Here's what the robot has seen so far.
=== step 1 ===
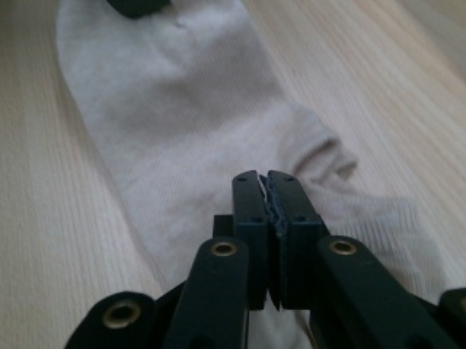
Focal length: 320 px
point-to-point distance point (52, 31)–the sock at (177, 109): 11 cm
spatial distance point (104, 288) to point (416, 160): 13 cm
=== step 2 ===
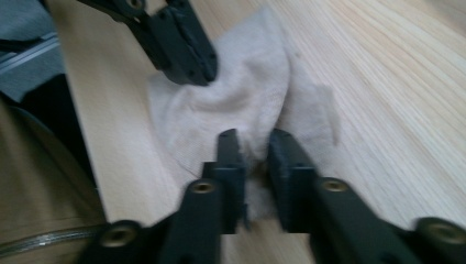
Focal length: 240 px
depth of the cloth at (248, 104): 10 cm
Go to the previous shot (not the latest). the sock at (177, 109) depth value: 13 cm
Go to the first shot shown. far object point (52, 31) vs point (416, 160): point (52, 31)
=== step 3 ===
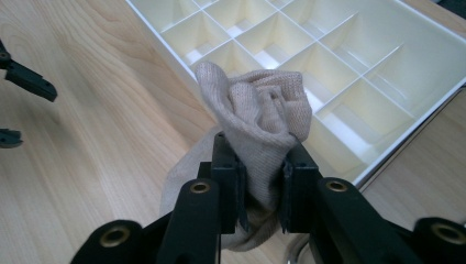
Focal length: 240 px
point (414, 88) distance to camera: 25 cm
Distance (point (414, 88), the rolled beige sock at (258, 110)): 25 cm
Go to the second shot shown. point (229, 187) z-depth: 7 cm
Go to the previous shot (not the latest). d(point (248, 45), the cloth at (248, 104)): 3 cm
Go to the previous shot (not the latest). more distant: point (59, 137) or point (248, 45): point (59, 137)
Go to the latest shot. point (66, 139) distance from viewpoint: 26 cm
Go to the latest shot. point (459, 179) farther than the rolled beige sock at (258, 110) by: 14 cm
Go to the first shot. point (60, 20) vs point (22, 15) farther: point (22, 15)
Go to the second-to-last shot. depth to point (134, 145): 14 cm
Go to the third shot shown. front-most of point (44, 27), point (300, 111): point (300, 111)
